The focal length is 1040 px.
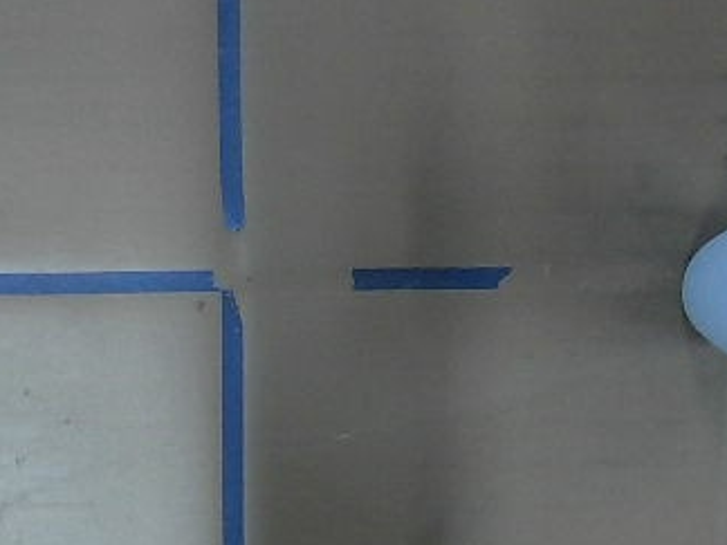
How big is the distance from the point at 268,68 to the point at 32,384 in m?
0.18

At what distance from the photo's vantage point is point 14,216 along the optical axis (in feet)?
1.52

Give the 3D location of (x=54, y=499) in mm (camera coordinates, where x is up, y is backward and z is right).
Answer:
(-106, -470, -145)

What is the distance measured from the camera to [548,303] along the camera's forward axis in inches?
19.57

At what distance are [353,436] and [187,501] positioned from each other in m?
0.09

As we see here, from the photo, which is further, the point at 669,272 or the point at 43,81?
the point at 669,272

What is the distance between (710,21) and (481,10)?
0.10 meters

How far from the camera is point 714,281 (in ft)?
1.52

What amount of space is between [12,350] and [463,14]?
0.26 meters

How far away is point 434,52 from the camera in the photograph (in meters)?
0.48

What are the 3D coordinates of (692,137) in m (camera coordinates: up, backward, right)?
(0.061, -0.502, 0.149)

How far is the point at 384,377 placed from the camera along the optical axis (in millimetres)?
488

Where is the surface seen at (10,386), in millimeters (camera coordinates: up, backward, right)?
(-52, -465, -163)

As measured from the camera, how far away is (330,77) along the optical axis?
0.48 metres

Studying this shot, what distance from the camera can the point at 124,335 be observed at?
471 mm

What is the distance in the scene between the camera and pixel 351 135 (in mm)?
481

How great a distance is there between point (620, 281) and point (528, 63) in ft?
0.36

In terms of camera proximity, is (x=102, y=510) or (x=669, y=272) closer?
(x=102, y=510)

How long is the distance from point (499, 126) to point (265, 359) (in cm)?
15.1

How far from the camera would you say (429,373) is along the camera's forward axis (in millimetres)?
491
